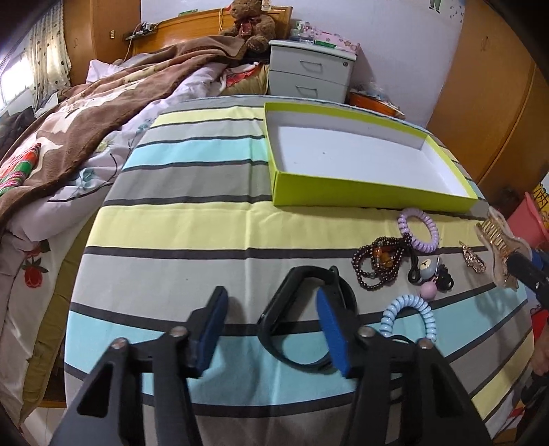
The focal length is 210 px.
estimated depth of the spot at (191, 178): 184 mm.
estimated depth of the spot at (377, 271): 141 mm.
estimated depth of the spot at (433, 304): 131 mm.
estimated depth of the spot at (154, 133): 234 mm.
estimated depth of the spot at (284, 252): 148 mm.
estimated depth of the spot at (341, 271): 144 mm.
